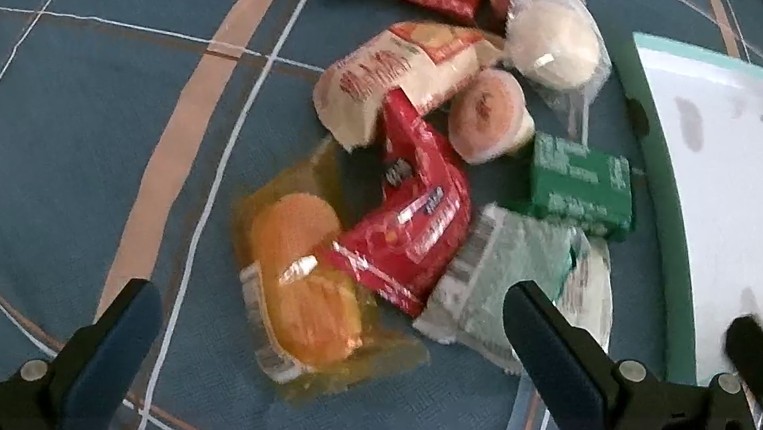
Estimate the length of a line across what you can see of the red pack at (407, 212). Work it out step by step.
Physical size ≈ 6.9 cm
Endpoints: (376, 293), (438, 133)
Size in the image = √((438 - 376)² + (293 - 133)²) = 172 px
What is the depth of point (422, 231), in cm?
15.0
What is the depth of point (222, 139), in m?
0.217
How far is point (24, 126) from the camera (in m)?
0.229
